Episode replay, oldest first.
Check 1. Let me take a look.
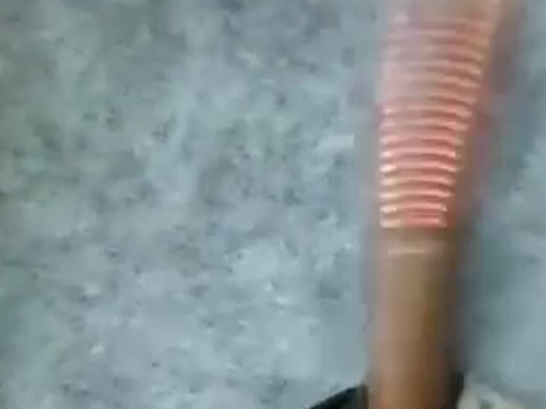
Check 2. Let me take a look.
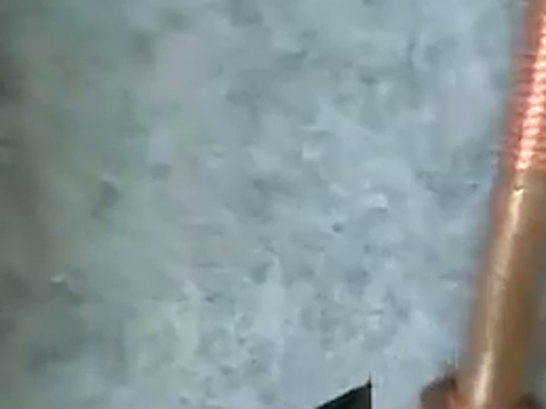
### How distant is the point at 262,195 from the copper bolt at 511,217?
0.03 meters

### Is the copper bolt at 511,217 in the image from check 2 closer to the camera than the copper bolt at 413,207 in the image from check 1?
no

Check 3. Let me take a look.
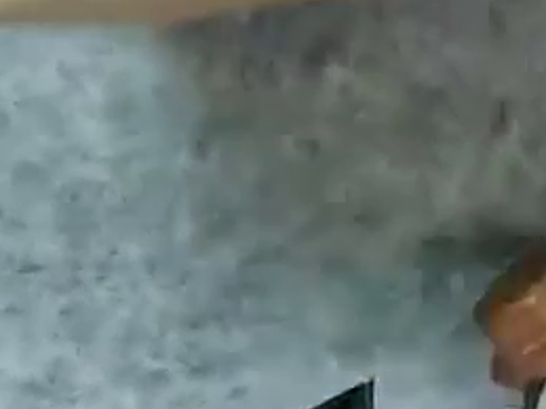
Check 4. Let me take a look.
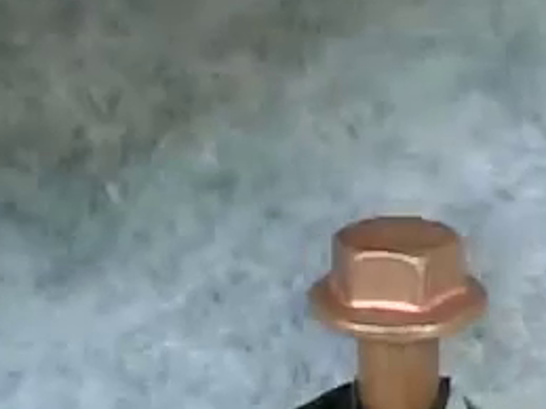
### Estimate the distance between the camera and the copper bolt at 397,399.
0.11 meters

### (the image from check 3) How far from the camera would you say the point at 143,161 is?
0.13 meters

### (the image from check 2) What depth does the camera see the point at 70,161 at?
0.13 meters

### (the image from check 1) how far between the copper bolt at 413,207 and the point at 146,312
0.03 meters

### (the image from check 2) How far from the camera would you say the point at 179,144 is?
0.13 meters

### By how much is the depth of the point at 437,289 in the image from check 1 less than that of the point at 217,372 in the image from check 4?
0.03 meters

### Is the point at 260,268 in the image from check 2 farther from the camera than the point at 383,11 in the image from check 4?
yes

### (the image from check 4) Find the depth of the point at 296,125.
0.11 meters

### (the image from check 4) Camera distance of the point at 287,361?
0.13 meters

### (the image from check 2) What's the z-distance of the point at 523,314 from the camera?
0.13 meters

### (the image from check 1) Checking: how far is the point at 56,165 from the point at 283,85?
0.03 meters

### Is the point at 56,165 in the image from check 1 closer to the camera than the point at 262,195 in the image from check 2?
yes

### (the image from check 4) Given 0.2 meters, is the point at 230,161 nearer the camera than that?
yes

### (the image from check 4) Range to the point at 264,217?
0.12 meters

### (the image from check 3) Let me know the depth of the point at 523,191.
0.12 meters

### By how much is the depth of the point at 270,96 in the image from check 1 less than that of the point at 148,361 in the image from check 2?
0.04 meters

